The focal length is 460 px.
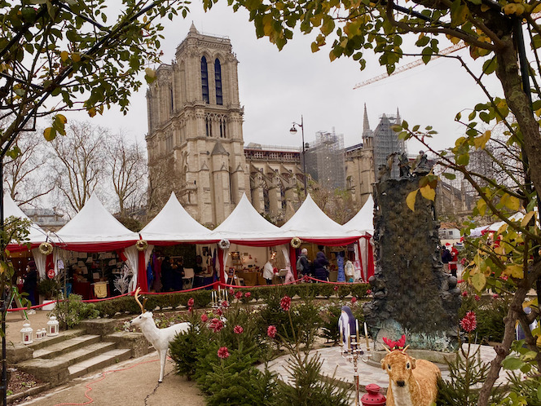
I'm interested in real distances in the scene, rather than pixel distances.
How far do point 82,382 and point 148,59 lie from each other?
252 inches

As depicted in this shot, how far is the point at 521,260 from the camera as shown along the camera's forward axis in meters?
2.17

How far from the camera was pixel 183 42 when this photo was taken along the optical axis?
58.8 metres

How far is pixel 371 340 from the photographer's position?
29.1 feet

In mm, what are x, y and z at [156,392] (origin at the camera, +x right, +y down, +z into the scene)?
(-1747, 2889, 6931)

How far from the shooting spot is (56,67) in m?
2.74

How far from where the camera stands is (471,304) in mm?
8699

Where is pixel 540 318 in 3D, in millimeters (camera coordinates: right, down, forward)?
(1037, 443, 1811)

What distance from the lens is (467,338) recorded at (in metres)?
8.10

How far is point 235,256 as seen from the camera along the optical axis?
69.9ft

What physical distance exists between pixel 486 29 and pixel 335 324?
809cm

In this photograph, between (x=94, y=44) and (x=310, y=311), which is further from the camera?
(x=310, y=311)

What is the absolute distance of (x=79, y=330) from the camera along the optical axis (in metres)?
10.3

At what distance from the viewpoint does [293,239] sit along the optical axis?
56.3 feet

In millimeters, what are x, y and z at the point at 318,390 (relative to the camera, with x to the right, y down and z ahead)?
(467, 1839, 4540)

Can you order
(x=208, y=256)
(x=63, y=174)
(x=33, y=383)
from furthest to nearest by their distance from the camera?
(x=63, y=174) > (x=208, y=256) > (x=33, y=383)

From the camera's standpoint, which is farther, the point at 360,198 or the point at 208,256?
the point at 360,198

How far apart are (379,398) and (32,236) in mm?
13119

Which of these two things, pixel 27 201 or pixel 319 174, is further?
pixel 319 174

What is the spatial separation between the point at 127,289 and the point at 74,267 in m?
2.60

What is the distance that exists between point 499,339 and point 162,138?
62.3 metres

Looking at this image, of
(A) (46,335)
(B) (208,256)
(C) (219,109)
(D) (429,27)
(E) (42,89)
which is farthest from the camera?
(C) (219,109)

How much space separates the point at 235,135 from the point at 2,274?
57.6 m
